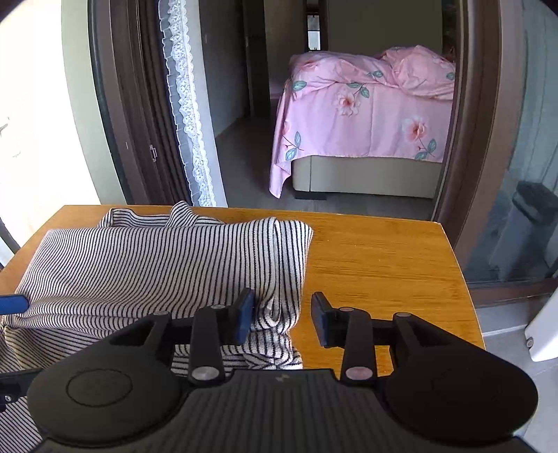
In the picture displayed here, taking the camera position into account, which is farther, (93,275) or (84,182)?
(84,182)

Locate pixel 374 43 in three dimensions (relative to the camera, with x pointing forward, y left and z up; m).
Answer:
(2.232, -1.049, 2.197)

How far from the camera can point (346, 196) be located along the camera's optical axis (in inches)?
49.56

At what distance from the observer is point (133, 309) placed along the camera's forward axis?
14.3cm

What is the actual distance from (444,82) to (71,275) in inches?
45.70

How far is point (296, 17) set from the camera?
2685 millimetres

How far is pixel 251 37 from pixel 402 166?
250.3 centimetres

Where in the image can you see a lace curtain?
(188, 115)

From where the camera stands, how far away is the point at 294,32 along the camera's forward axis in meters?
2.817

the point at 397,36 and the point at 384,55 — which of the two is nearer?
the point at 384,55

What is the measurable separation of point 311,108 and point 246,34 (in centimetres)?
227.2

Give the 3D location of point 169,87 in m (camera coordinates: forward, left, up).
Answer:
(0.597, 0.316, 0.416)

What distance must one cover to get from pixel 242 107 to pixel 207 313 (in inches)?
109.93

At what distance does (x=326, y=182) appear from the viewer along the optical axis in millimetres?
1174

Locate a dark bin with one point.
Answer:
(523, 227)

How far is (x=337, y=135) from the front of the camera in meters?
1.001

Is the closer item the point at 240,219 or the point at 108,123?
the point at 240,219

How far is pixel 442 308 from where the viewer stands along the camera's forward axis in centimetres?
17.7

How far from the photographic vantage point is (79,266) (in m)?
0.169
